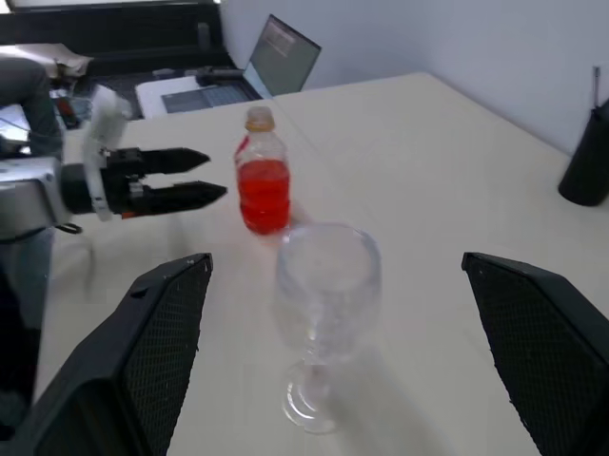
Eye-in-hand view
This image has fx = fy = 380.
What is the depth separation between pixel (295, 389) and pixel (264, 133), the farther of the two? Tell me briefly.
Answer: Looks like 68 millimetres.
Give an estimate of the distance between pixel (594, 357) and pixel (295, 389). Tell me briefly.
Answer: Best guess: 298 millimetres.
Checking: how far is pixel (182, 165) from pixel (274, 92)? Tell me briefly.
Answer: Straight line: 663 millimetres.
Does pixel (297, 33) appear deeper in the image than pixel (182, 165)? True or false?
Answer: true
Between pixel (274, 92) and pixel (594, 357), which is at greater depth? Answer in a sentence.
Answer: Pixel (274, 92) is the farther one.
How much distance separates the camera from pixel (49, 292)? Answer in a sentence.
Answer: It's about 404 millimetres away.
